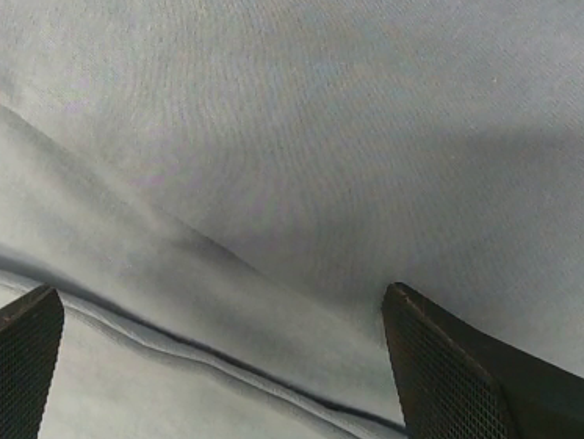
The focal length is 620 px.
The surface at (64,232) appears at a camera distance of 172 millimetres.
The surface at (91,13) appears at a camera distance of 142 millimetres.
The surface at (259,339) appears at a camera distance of 168 millimetres.
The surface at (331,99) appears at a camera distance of 137 millimetres.
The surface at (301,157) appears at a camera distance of 142 millimetres.
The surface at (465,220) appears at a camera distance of 140 millimetres.
